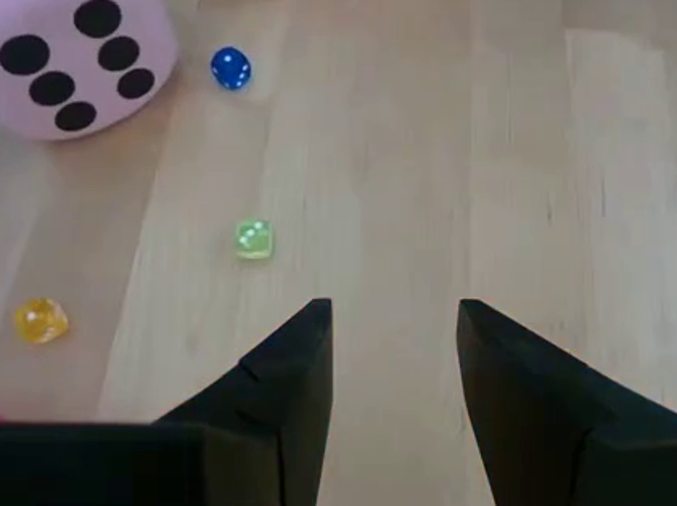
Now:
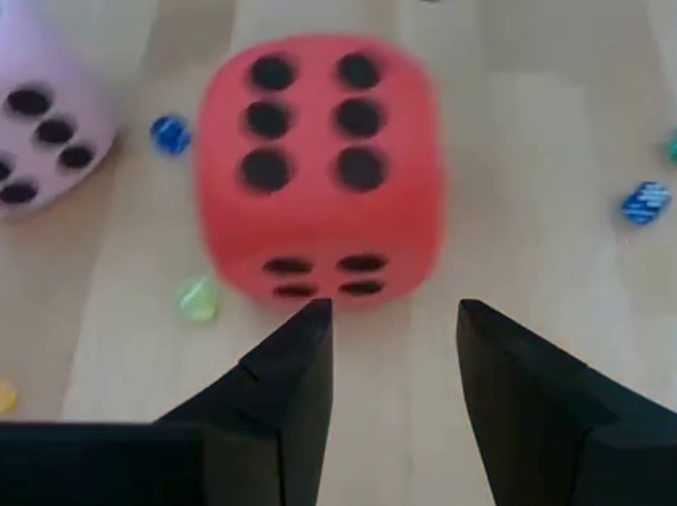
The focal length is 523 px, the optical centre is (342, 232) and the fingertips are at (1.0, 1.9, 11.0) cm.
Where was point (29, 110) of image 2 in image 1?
[94, 29]
